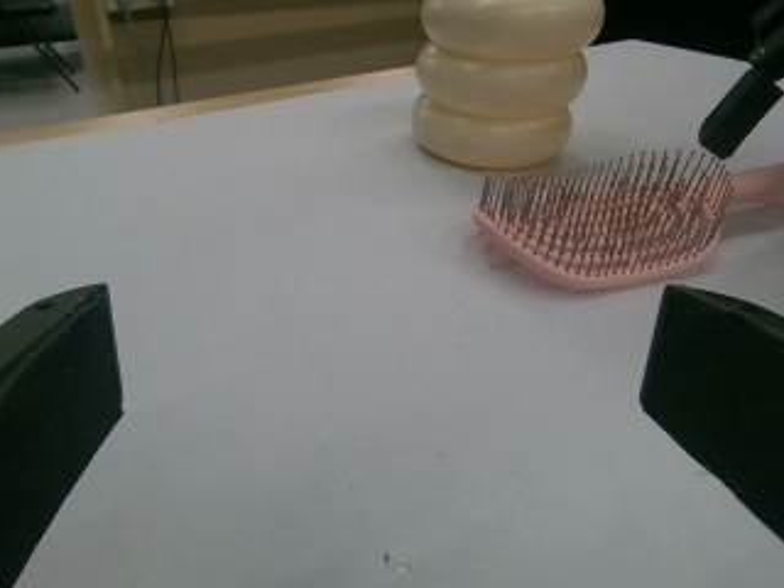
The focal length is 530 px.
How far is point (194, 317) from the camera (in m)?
0.22
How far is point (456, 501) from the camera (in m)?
0.15
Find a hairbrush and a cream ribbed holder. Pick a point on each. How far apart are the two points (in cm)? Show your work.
Hairbrush: pixel (606, 226), depth ≈ 25.0 cm
Cream ribbed holder: pixel (501, 64), depth ≈ 29.6 cm
Difference in the image plane ≈ 10.2 cm
Depth difference = 29.6 - 25.0 = 4.6 cm
Straight-line distance = √(difference in the image plane² + depth difference²) = √(10.2² + 4.6²) = 11.2 cm
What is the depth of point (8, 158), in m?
0.35
